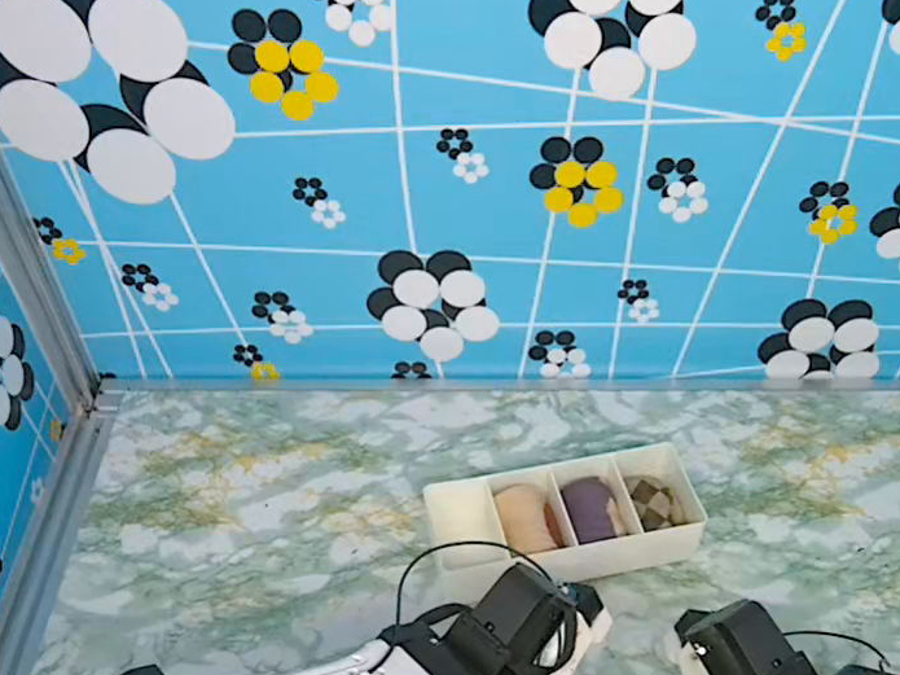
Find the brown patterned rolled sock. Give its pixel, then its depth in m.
(652, 498), 1.048 m
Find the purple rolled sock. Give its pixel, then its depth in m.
(587, 499), 1.050 m
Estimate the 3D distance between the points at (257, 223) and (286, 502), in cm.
32.2
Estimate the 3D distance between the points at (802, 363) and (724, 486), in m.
0.24
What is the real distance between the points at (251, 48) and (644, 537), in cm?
62.8
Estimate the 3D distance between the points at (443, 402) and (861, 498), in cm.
51.7
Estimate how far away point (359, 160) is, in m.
1.03
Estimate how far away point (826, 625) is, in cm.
100.4
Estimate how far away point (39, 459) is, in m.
1.17
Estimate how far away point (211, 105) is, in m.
0.97
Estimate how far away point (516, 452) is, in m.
1.17
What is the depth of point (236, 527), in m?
1.09
